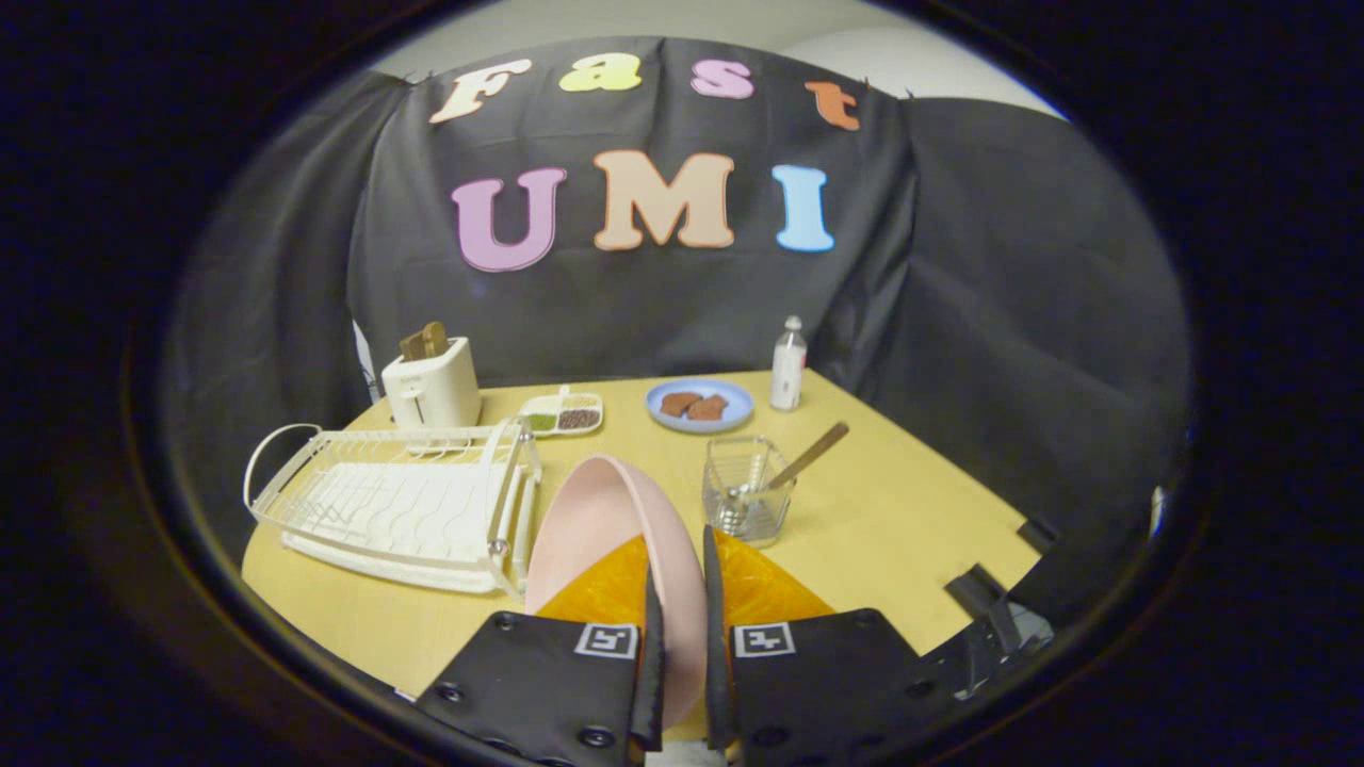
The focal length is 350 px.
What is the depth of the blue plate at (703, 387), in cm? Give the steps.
Actual size ≈ 19.5 cm
Edge pixels: (647, 406), (752, 406)
Apparent size = 752 − 647 = 105 px
Distance = focal length × actual size ÷ apparent size = 350 × 19.5 ÷ 105 = 65.0 cm
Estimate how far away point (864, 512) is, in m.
0.378
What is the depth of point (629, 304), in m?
0.839
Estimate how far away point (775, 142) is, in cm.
69.5
